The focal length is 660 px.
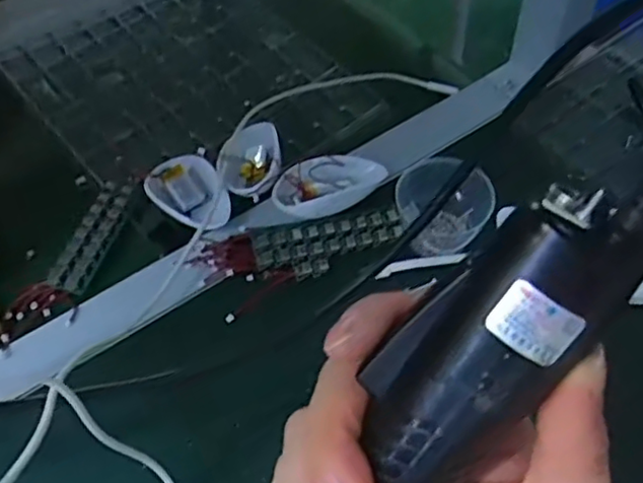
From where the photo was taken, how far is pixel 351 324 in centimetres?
20.2

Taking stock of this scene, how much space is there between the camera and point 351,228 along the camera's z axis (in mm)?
479

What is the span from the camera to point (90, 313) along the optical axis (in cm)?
45.6

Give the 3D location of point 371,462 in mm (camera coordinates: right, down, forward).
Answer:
(15, 67, 202)

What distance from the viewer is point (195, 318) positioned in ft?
1.507

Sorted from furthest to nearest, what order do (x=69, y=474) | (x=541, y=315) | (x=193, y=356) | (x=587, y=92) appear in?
(x=587, y=92) > (x=193, y=356) > (x=69, y=474) > (x=541, y=315)

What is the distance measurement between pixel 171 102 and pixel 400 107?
19.9 centimetres

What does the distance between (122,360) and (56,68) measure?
0.304 m

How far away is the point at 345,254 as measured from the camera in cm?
47.0

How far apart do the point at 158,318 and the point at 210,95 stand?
0.216m

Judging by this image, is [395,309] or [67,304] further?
[67,304]

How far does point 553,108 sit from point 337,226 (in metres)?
0.218

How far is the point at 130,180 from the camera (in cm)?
53.0

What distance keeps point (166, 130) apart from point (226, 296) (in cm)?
17.8

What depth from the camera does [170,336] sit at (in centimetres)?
45.6

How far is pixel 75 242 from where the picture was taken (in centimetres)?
49.1

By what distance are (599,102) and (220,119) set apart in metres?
0.310

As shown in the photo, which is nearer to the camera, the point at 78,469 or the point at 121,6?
the point at 78,469

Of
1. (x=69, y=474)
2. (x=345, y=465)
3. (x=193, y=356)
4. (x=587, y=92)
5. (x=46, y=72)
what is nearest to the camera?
(x=345, y=465)

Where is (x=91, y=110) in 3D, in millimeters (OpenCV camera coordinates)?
(-200, -114, 576)

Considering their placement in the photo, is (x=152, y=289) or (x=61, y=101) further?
(x=61, y=101)

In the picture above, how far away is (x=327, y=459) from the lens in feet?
0.663

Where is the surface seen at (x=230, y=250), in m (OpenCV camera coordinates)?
(-0.064, 0.006, 0.471)
